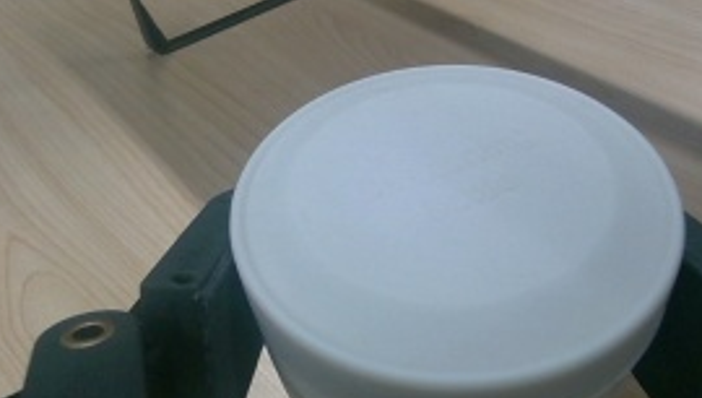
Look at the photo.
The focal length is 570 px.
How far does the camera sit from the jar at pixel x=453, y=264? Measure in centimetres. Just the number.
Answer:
7.7
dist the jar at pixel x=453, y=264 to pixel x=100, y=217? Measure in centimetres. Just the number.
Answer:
34.4
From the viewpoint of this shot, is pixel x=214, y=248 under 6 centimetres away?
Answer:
no
